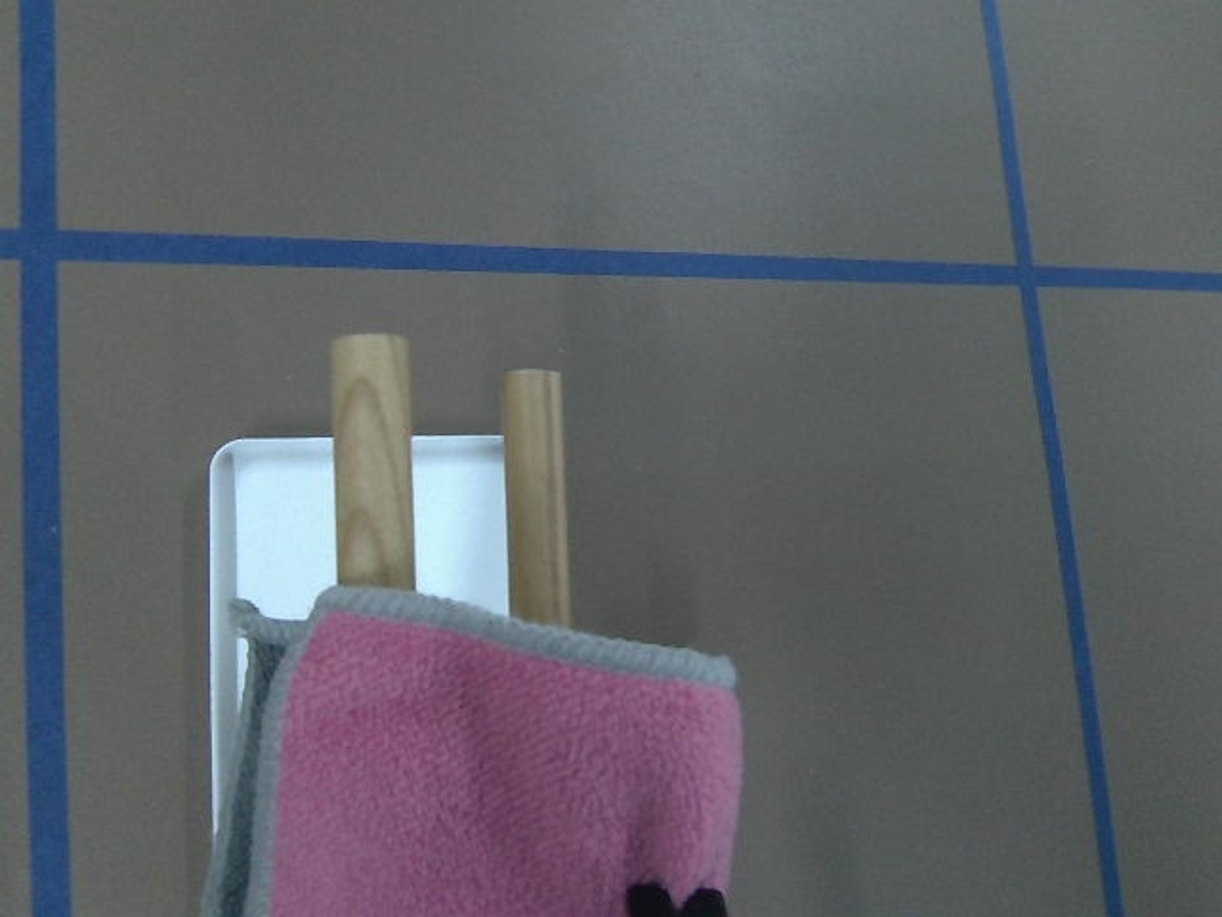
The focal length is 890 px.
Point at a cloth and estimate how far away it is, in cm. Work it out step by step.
Pixel: (447, 759)
Endpoints: (237, 751), (739, 751)
Size in the image = 739 - 237 = 502 px
True size ≈ 9.4 cm
Depth = focal length * true size / size in the image = 890 * 9.4 / 502 = 16.7 cm
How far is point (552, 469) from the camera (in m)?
0.212
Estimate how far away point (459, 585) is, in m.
0.306
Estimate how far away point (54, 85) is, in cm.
28.4
